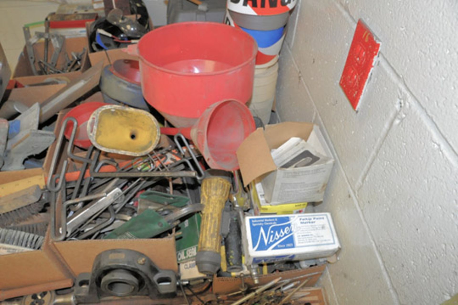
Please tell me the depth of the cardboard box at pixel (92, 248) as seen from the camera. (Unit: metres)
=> ~0.855 m
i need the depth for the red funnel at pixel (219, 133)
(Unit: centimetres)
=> ~94.3 cm
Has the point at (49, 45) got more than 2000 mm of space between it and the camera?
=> no
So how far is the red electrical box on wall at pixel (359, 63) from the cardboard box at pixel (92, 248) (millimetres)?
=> ~545 mm
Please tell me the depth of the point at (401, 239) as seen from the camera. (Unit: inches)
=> ~26.8 in
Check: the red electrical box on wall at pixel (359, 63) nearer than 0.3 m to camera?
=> no
